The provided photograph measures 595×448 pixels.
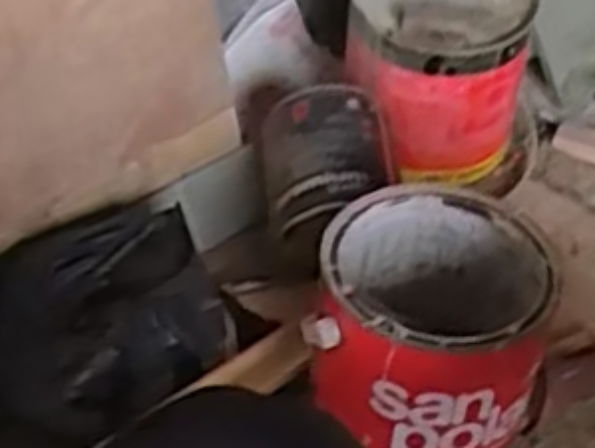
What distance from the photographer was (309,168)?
37.25 inches

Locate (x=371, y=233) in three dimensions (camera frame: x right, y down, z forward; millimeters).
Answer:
(51, 7, 827)

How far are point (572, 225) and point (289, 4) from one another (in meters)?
0.329

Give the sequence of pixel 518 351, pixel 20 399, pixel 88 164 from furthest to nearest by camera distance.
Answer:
pixel 88 164 > pixel 20 399 > pixel 518 351

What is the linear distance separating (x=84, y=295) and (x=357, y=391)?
250 mm

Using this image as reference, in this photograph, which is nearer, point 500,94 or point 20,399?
point 20,399

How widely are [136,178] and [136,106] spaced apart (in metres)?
0.065

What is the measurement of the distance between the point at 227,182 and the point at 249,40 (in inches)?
6.56

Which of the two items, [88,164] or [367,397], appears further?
[88,164]

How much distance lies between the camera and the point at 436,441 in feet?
2.512

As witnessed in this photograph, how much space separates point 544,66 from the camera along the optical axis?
1102mm

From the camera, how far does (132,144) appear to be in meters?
0.959

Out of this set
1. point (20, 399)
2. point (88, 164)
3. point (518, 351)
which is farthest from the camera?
point (88, 164)

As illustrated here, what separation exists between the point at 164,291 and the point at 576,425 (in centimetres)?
31.9

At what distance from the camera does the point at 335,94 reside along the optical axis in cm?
97.1

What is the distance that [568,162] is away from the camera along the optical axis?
1075 mm

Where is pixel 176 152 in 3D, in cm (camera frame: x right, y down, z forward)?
(-10.0, -5.9, 98.9)

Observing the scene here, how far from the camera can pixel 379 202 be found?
31.81 inches

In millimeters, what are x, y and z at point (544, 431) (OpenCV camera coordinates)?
(181, 152, 878)

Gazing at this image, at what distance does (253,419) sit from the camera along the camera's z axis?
14.86 inches

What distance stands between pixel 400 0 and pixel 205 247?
261mm

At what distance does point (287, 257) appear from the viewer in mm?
977

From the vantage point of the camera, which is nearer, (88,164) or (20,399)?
(20,399)
